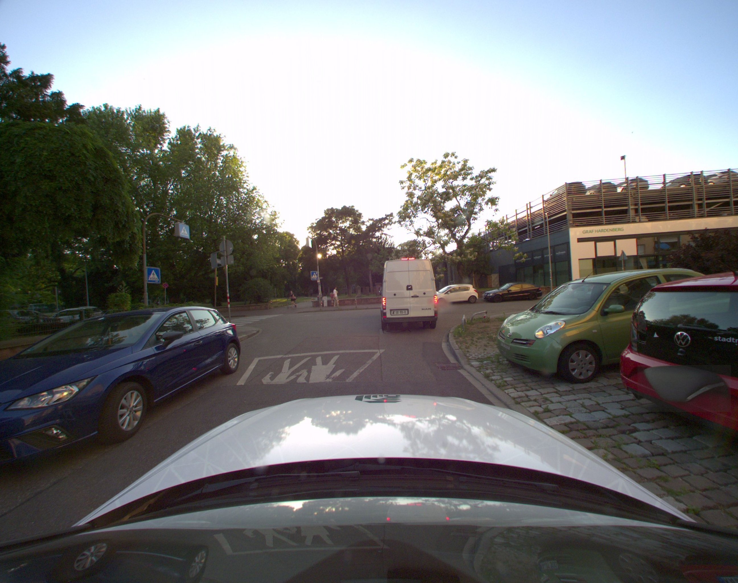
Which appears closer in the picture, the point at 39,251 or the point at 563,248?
the point at 39,251

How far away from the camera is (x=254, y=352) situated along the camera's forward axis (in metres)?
7.58

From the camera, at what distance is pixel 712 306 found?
7.41 ft

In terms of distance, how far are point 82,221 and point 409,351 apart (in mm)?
8177

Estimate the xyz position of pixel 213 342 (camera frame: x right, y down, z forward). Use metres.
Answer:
(-2.90, 0.93, 4.99)

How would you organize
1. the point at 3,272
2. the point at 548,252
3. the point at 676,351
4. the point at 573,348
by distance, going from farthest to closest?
the point at 548,252, the point at 3,272, the point at 573,348, the point at 676,351

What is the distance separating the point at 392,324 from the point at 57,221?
9.21 metres

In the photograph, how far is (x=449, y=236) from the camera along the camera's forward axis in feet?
76.8

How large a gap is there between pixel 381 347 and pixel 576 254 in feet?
81.2

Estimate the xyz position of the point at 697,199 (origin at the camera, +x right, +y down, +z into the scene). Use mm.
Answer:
(33055, -9103, 28193)

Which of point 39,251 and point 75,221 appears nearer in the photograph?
point 75,221

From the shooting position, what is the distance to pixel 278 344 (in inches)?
340

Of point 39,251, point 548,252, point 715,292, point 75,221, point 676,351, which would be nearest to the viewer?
point 715,292

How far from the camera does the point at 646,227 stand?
23933 millimetres

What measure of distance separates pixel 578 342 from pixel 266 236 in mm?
30826

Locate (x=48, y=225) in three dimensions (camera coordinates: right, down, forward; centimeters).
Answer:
(-709, -138, 602)

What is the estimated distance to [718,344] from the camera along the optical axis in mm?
2174

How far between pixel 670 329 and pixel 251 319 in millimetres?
20610

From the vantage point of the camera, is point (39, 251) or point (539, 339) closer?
point (539, 339)

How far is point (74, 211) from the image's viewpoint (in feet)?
20.1

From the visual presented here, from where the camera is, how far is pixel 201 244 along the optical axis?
2918 centimetres

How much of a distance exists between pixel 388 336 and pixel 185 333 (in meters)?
6.11

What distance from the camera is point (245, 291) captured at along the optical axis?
91.8 ft
